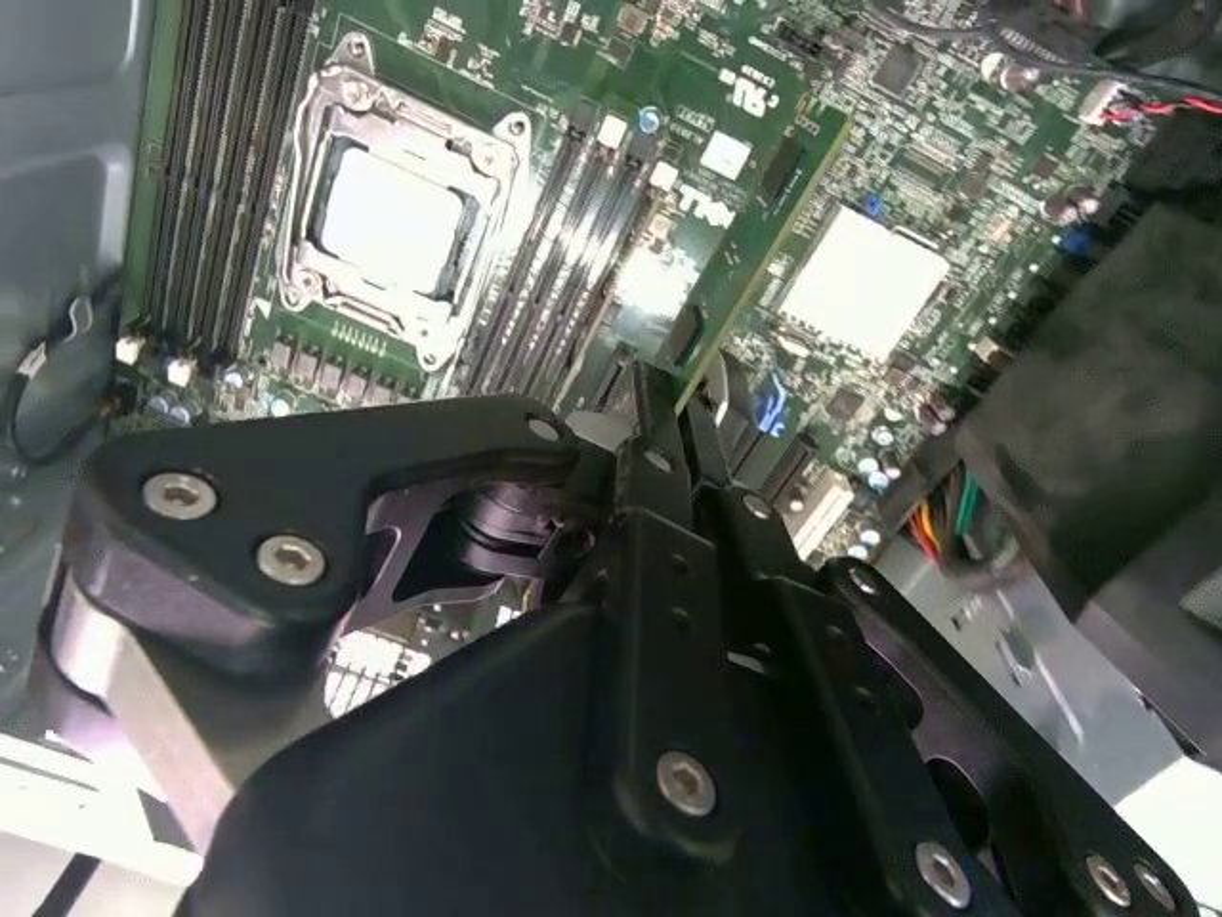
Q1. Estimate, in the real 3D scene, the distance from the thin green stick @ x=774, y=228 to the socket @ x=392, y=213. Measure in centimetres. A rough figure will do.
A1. 16 cm

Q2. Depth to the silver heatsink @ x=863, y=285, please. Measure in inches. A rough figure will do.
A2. 10 in

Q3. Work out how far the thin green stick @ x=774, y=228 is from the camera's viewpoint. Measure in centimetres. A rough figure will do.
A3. 15 cm

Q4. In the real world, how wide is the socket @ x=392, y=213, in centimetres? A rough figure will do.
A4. 8 cm

